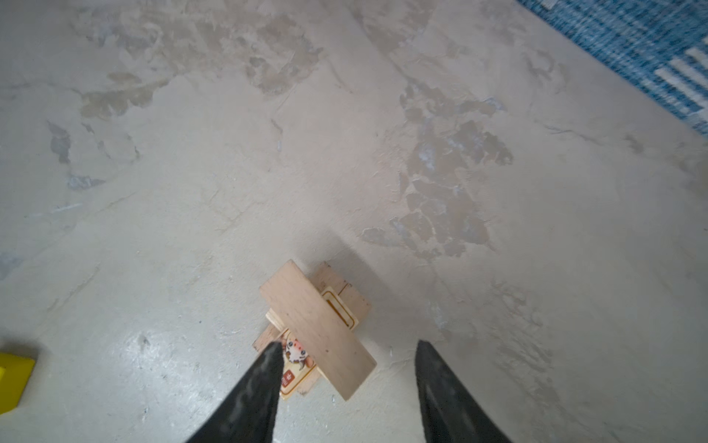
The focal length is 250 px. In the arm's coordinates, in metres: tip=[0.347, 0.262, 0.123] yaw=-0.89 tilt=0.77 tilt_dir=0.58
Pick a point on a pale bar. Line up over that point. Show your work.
Pale bar: pixel (318, 329)
Where the gripper would land: (339, 341)
Gap right in the picture ≈ -0.012 m
Gap up in the picture ≈ 0.006 m
Picture right, in the arm's axes = (cos(yaw), sin(yaw)) = (cos(-0.89), sin(-0.89)) = (0.629, -0.777)
Picture up, in the arm's axes = (-sin(yaw), cos(yaw)) = (0.777, 0.629)
Move = gap right × picture right + gap up × picture up = -0.012 × (0.629, -0.777) + 0.006 × (0.777, 0.629) = (-0.003, 0.013) m
Target = tip + move = (0.347, 0.262) + (-0.003, 0.013) = (0.344, 0.275) m
Distance to move = √((-0.003)² + 0.013²) = 0.013 m
Lined up before the move (within 0.02 m)? 0.013 < 0.02, so yes
